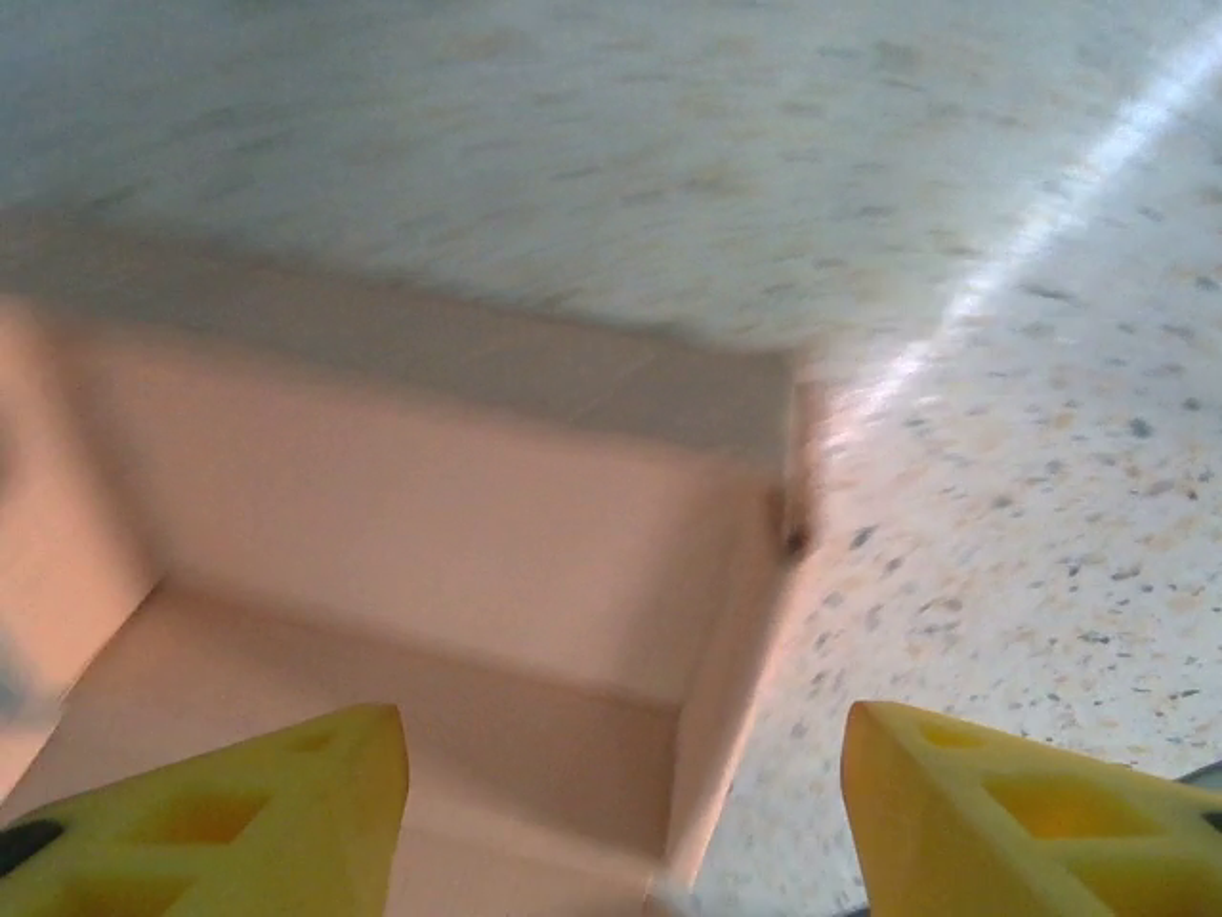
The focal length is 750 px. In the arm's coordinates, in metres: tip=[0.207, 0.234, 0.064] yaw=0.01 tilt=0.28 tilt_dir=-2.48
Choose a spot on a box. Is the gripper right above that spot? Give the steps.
Box: pixel (302, 491)
Going straight down, the gripper lands at: (692, 465)
Gap right in the image ≈ -0.087 m
Gap up in the image ≈ -0.018 m
Image right, in the arm's axes = (cos(yaw), sin(yaw)) = (cos(0.01), sin(0.01)) = (1.000, 0.010)
Image up, in the arm's axes = (-sin(yaw), cos(yaw)) = (-0.010, 1.000)
Move = gap right × image right + gap up × image up = -0.087 × (1.000, 0.010) + (-0.018) × (-0.010, 1.000) = (-0.087, -0.019) m
New position = tip + move = (0.207, 0.234) + (-0.087, -0.019) = (0.120, 0.215) m
Length of the move = √((-0.087)² + (-0.019)²) = 0.089 m
Lined up (within 0.02 m)? 0.089 ≥ 0.02, so no
